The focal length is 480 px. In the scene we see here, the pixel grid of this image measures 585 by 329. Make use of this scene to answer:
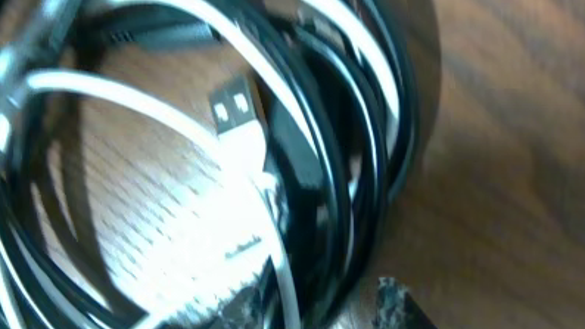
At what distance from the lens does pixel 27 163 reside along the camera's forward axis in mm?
129

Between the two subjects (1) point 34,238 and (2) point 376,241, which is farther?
(1) point 34,238

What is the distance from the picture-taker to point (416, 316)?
0.079 metres

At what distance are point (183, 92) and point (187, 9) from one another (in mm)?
22

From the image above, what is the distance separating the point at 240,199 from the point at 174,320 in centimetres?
3.7

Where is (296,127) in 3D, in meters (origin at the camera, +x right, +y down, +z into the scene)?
(0.001, -0.008, 0.110)

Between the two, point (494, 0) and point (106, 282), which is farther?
point (106, 282)

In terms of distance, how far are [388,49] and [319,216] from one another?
4.1 centimetres

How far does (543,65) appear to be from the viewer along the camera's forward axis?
0.105 metres

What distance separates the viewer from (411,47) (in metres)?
0.110

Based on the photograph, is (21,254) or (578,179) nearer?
(578,179)

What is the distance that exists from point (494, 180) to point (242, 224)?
6.1 cm

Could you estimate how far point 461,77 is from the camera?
108 millimetres

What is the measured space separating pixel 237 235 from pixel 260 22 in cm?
5.2

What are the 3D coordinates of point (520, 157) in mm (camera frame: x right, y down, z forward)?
(52, -2, 107)

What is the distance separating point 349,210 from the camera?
0.104 meters

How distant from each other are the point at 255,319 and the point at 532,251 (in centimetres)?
6.4

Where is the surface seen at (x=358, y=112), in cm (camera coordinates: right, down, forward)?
(1.5, -1.1, 10.5)

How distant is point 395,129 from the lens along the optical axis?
0.106 m

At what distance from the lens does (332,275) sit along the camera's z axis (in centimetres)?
10.7

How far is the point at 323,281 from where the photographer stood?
0.108 metres
